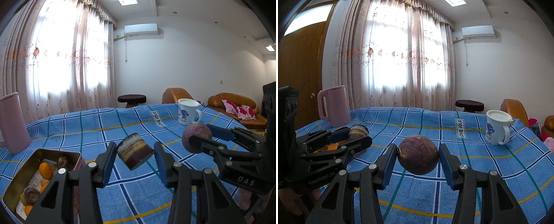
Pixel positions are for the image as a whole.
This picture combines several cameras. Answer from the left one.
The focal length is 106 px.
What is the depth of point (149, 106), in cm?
48.8
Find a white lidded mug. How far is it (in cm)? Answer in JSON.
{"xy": [188, 112], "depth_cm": 39.0}
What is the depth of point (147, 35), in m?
1.997
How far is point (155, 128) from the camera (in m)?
0.390
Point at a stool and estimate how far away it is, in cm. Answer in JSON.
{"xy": [132, 100], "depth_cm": 205.9}
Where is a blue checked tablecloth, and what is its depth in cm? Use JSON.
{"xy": [86, 130], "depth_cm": 36.2}
